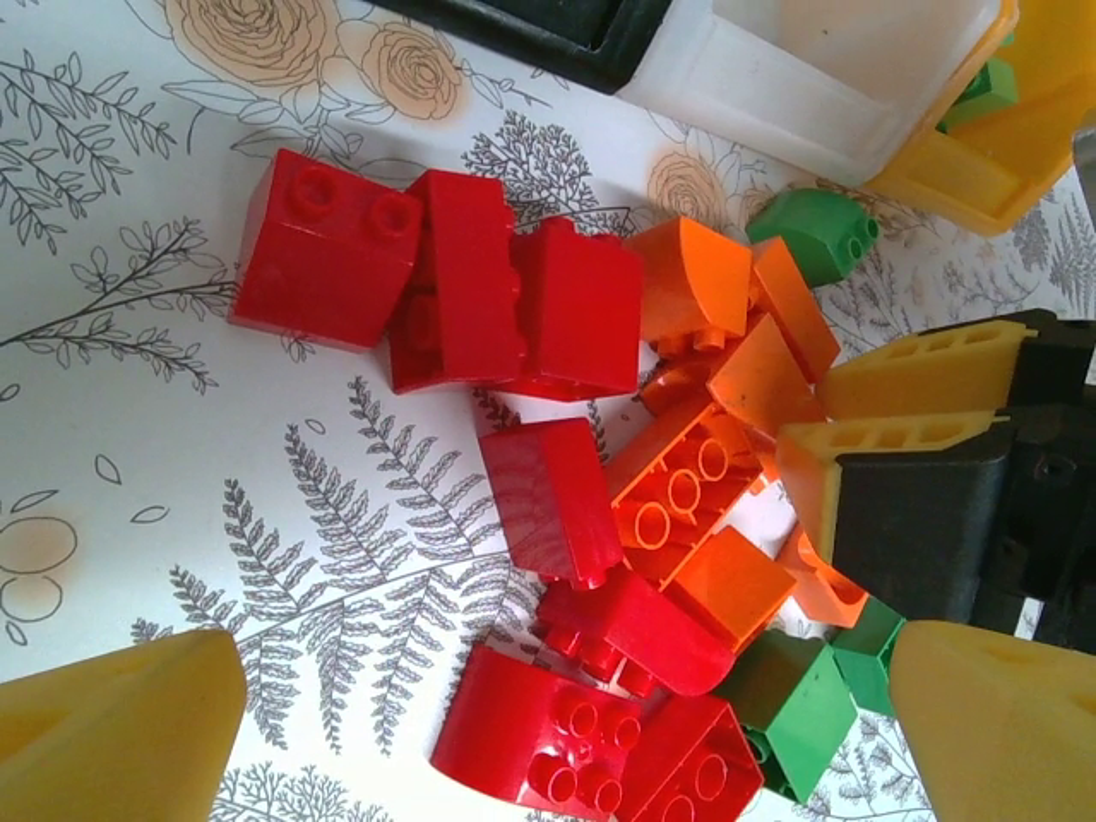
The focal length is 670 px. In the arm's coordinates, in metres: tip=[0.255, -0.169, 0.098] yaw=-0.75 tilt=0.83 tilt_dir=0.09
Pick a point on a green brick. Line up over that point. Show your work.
Green brick: pixel (785, 689)
Where the gripper would land: (360, 591)
Error right in the picture ≈ 0.126 m
Error up in the picture ≈ -0.038 m
Picture right, in the arm's axes = (cos(yaw), sin(yaw)) = (cos(-0.75), sin(-0.75)) = (0.732, -0.682)
Picture up, in the arm's axes = (-sin(yaw), cos(yaw)) = (0.682, 0.732)
Move = error right × picture right + error up × picture up = 0.126 × (0.732, -0.682) + (-0.038) × (0.682, 0.732) = (0.066, -0.114) m
Goal = tip + move = (0.255, -0.169) + (0.066, -0.114) = (0.321, -0.283) m
Distance to move = √(0.066² + (-0.114)²) = 0.132 m
Lined up before moving (within 0.02 m)? 0.132 ≥ 0.02, so no
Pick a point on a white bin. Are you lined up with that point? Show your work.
White bin: pixel (824, 84)
Where the gripper would land: (360, 591)
Error right in the picture ≈ 0.134 m
Error up in the picture ≈ 0.156 m
Picture right, in the arm's axes = (cos(yaw), sin(yaw)) = (cos(-0.75), sin(-0.75)) = (0.732, -0.682)
Picture up, in the arm's axes = (-sin(yaw), cos(yaw)) = (0.682, 0.732)
Move = error right × picture right + error up × picture up = 0.134 × (0.732, -0.682) + 0.156 × (0.682, 0.732) = (0.204, 0.023) m
Goal = tip + move = (0.255, -0.169) + (0.204, 0.023) = (0.459, -0.146) m
Distance to move = √(0.204² + 0.023²) = 0.205 m
Lined up (within 0.02 m)? 0.205 ≥ 0.02, so no
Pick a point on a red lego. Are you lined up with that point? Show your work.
Red lego: pixel (329, 249)
Where the gripper would land: (360, 591)
Error right in the picture ≈ -0.019 m
Error up in the picture ≈ 0.074 m
Picture right, in the arm's axes = (cos(yaw), sin(yaw)) = (cos(-0.75), sin(-0.75)) = (0.732, -0.682)
Picture up, in the arm's axes = (-sin(yaw), cos(yaw)) = (0.682, 0.732)
Move = error right × picture right + error up × picture up = -0.019 × (0.732, -0.682) + 0.074 × (0.682, 0.732) = (0.037, 0.067) m
Goal = tip + move = (0.255, -0.169) + (0.037, 0.067) = (0.292, -0.102) m
Distance to move = √(0.037² + 0.067²) = 0.077 m
Lined up (within 0.02 m)? 0.077 ≥ 0.02, so no
